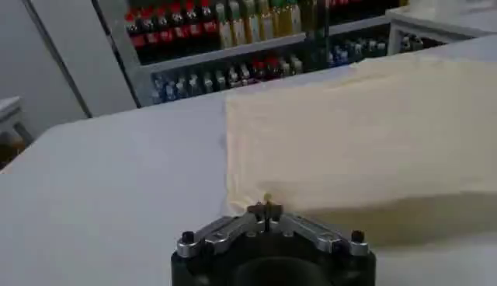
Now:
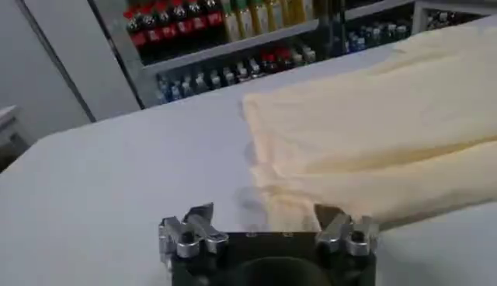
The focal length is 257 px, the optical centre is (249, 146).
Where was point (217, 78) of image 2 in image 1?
[210, 81]
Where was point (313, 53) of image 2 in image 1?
[300, 63]
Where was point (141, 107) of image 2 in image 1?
[137, 104]
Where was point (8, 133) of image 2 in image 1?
[12, 122]
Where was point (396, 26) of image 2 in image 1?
[376, 43]
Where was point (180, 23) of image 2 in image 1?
[177, 28]
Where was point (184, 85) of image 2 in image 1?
[178, 85]
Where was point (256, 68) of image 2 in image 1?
[246, 73]
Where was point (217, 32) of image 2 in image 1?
[211, 38]
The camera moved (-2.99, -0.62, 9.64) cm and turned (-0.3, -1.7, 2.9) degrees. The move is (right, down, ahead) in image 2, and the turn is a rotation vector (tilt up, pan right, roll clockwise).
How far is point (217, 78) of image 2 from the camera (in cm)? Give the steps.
In image 1: (210, 81)
Lens distortion: small
Corrected for the turn = (210, 81) rotated by (0.3, 1.7, -2.9) degrees = (214, 82)
Shift in y = 82 − 78 = 4 px, too small to triangulate
Estimated depth ≈ 133.2 cm
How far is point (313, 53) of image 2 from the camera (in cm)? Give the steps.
In image 1: (300, 63)
Lens distortion: small
Corrected for the turn = (300, 63) rotated by (0.3, 1.7, -2.9) degrees = (304, 58)
Shift in x = 304 − 313 = -9 px, too small to triangulate
Estimated depth ≈ 131.9 cm
